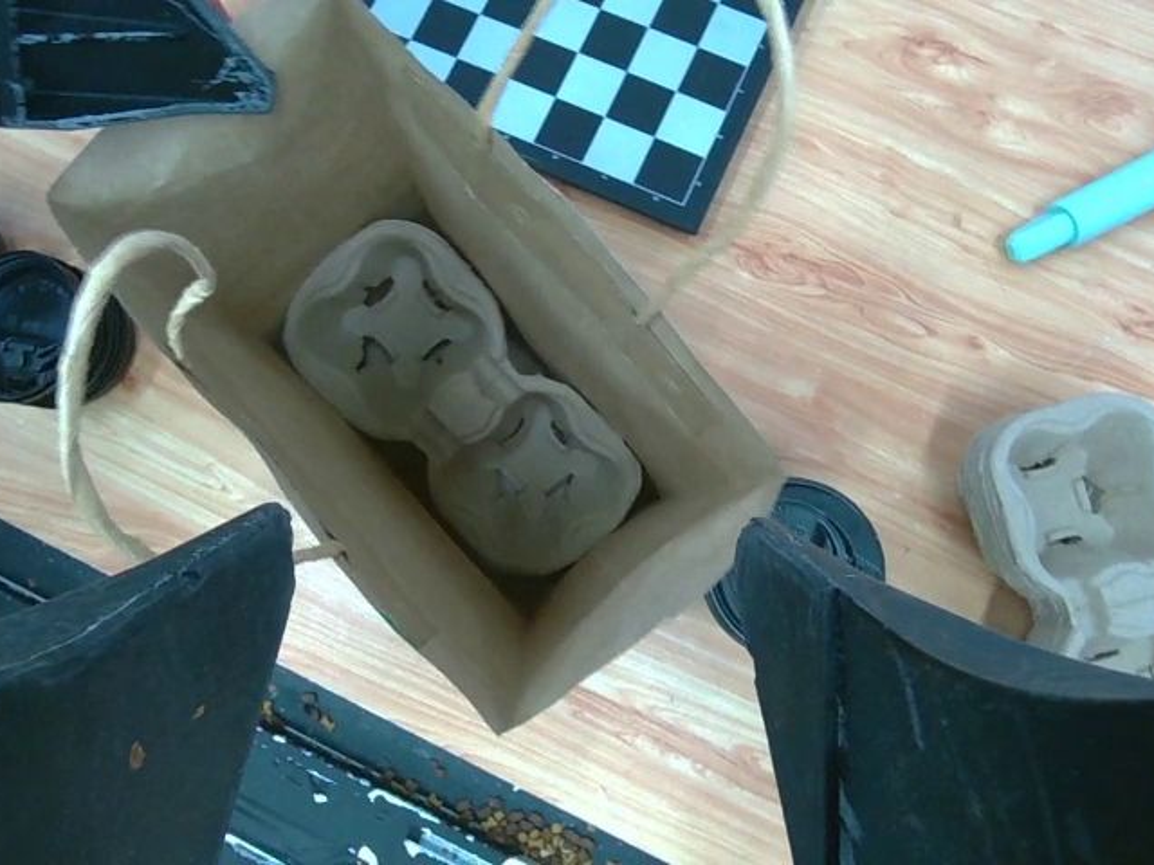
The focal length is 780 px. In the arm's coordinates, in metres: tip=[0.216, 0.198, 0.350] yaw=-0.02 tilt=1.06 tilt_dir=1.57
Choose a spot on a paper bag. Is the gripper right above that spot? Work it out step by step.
Paper bag: pixel (366, 152)
Going straight down, the gripper lands at: (555, 557)
Error right in the image ≈ -0.063 m
Error up in the image ≈ 0.145 m
Image right, in the arm's axes = (cos(yaw), sin(yaw)) = (cos(-0.02), sin(-0.02)) = (1.000, -0.020)
Image up, in the arm's axes = (-sin(yaw), cos(yaw)) = (0.020, 1.000)
Move = error right * image right + error up * image up = -0.063 * (1.000, -0.020) + 0.145 * (0.020, 1.000) = (-0.060, 0.146) m
Goal = tip + move = (0.216, 0.198) + (-0.060, 0.146) = (0.156, 0.344) m
Length of the move = sqrt((-0.060)^2 + 0.146^2) = 0.158 m
Lined up (within 0.02 m)? 0.158 >= 0.02, so no
